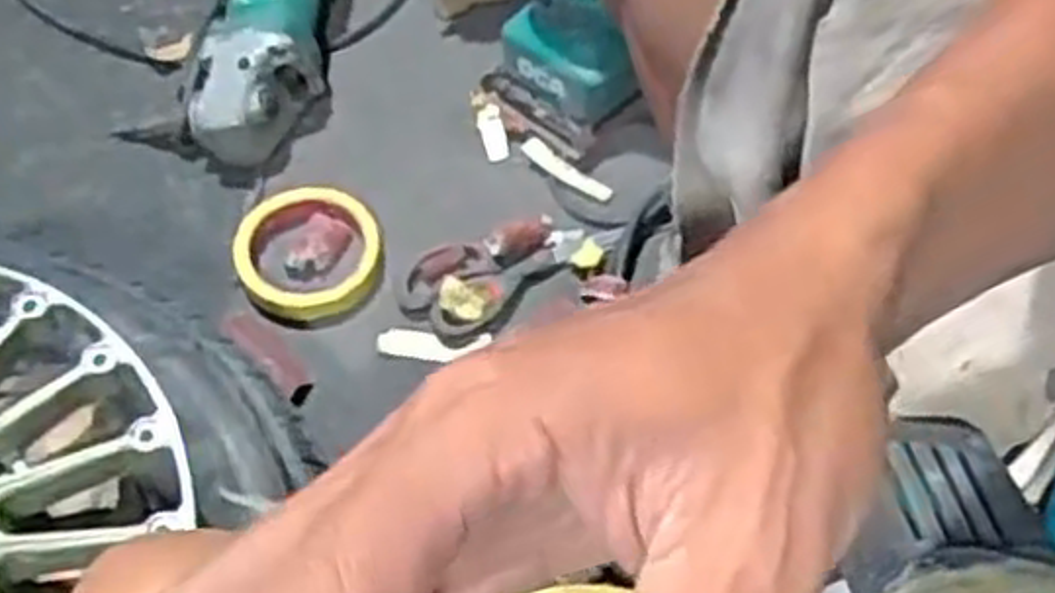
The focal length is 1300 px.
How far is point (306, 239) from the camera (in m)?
0.86
